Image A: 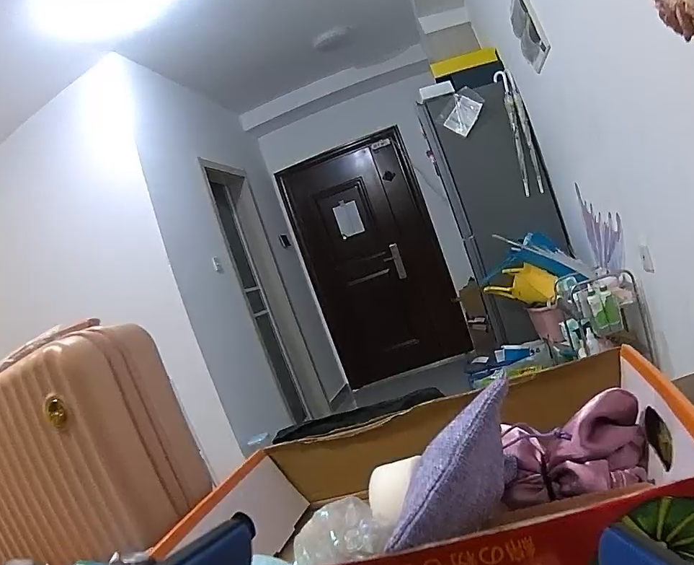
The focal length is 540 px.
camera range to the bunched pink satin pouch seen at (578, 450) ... 0.3 m
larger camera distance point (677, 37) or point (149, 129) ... Point (149, 129)
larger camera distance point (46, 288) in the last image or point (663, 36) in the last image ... Point (46, 288) in the last image
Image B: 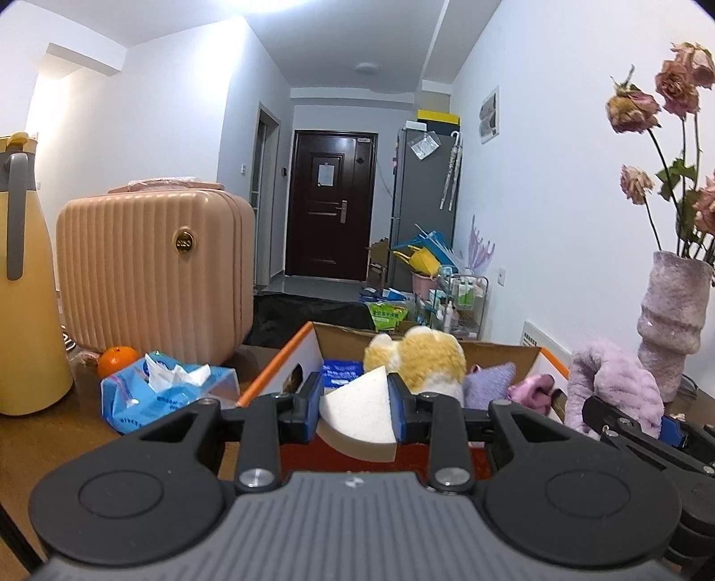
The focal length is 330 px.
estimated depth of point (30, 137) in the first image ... 2.9 m
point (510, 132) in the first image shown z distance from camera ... 2.8 m
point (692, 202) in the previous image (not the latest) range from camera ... 1.1 m
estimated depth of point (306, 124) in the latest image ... 4.2 m
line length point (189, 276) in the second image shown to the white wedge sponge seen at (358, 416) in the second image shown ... 0.3 m
